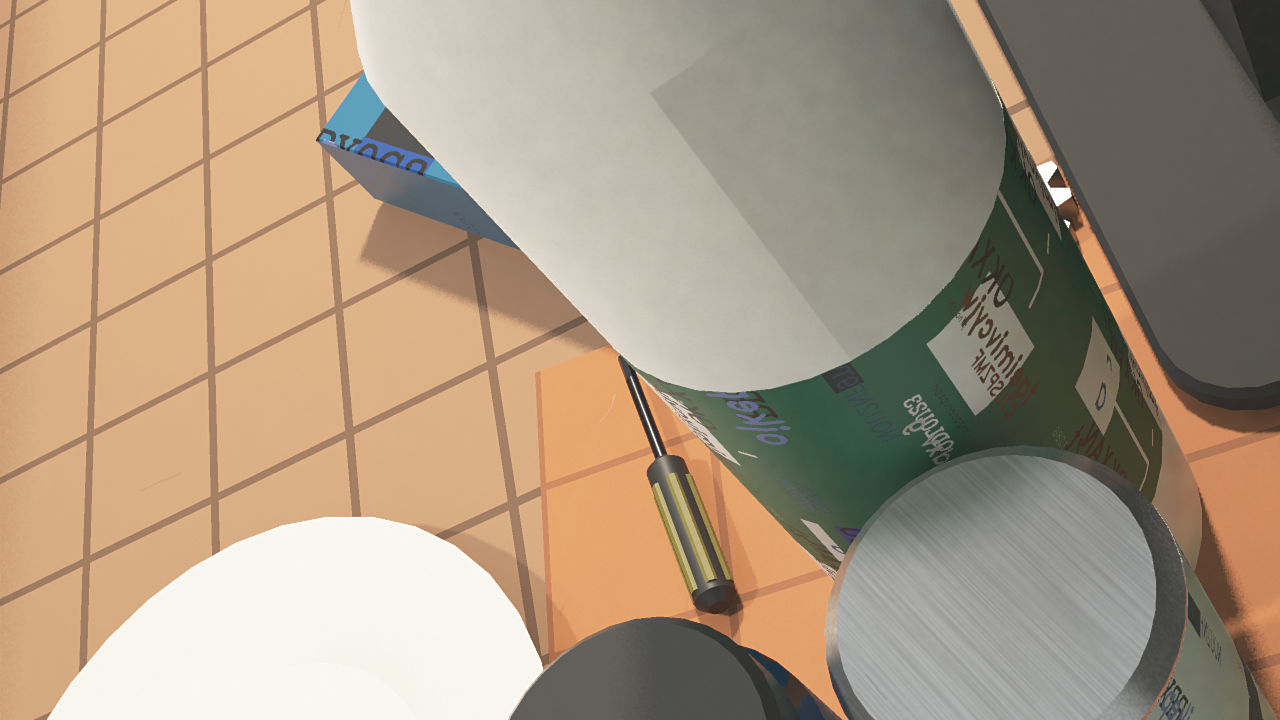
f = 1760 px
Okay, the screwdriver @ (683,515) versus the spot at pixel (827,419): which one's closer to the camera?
The spot at pixel (827,419).
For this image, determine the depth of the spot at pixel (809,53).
26.1 centimetres.
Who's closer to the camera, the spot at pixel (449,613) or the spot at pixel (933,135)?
The spot at pixel (933,135).
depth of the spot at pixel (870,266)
29.4 centimetres.
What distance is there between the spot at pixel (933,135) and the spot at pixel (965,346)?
4.6 centimetres.
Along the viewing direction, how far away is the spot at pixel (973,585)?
31.3 centimetres.
